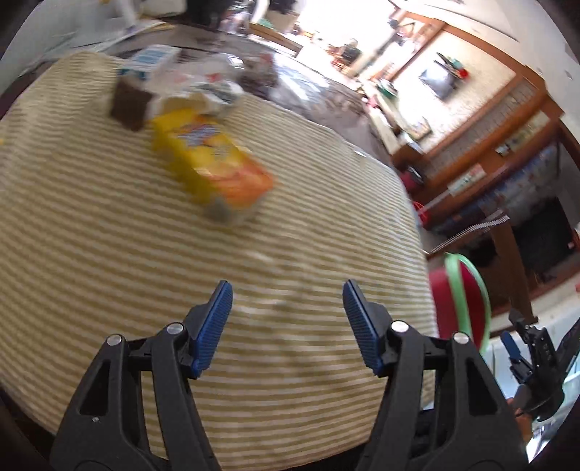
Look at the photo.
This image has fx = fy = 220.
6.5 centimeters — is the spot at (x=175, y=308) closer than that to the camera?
No.
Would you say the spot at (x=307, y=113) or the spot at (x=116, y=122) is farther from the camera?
I'd go with the spot at (x=307, y=113).
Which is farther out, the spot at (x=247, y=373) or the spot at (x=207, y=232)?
That would be the spot at (x=207, y=232).
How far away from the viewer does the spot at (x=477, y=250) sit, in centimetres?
The camera is 245.9 centimeters from the spot at (x=477, y=250).
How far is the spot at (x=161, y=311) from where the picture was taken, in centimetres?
The spot at (x=161, y=311) sits about 13.8 centimeters away.
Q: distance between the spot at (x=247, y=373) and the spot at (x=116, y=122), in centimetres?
I get 29.1 centimeters.
